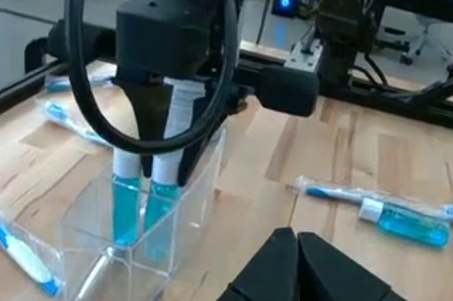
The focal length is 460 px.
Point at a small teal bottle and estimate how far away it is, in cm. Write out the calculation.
Pixel: (399, 221)
Edges: (359, 210), (449, 236)
Span in the image = sqrt((449 - 359)**2 + (236 - 210)**2) = 94 px
True span ~ 7.9 cm
Depth = focal length * true span / span in the image = 460 * 7.9 / 94 = 38.7 cm
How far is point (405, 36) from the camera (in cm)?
307.3
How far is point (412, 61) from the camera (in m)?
2.785
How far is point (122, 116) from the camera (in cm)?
49.9
